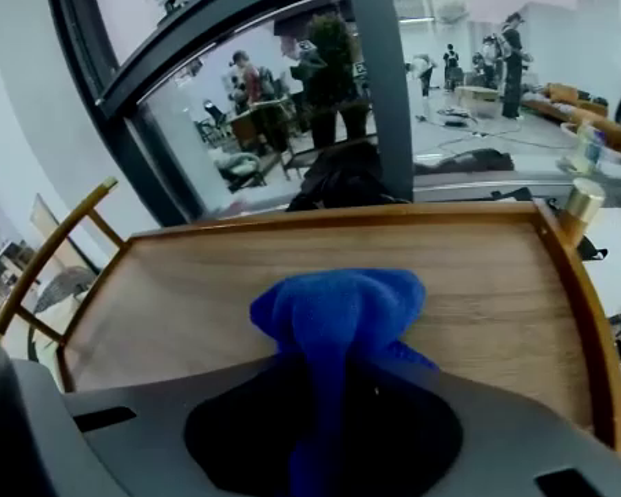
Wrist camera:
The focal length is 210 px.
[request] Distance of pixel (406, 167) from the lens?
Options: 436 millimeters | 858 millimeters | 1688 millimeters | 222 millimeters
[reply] 436 millimeters
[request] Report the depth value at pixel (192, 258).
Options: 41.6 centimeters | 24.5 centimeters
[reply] 24.5 centimeters
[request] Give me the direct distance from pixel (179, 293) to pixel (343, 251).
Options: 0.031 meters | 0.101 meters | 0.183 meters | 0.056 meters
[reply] 0.183 meters
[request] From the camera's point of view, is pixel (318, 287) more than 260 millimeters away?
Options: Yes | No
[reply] No
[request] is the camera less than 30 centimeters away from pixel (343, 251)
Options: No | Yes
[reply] Yes
